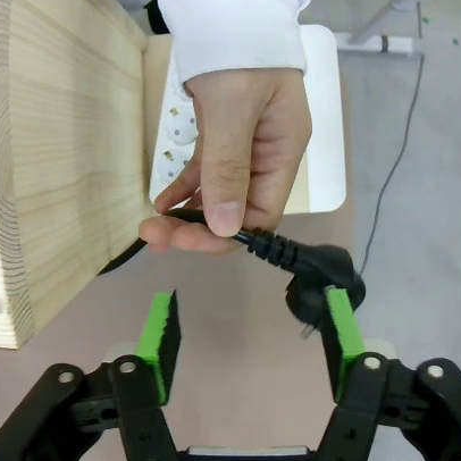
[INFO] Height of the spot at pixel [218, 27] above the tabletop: 27.9 cm
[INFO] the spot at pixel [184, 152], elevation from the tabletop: 9.2 cm
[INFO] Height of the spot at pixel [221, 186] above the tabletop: 28.2 cm
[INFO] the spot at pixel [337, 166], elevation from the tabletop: 5.4 cm
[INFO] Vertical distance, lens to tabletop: 47.8 cm
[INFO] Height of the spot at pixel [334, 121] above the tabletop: 5.4 cm
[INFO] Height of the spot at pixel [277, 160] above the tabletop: 26.1 cm
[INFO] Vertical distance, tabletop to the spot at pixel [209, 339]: 0.0 cm
